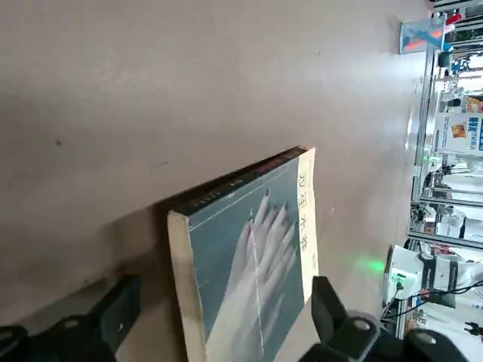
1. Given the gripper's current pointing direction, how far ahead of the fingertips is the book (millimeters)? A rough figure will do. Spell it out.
Thirty-nine millimetres
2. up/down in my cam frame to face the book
Up
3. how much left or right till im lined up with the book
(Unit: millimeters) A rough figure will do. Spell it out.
Right by eight millimetres
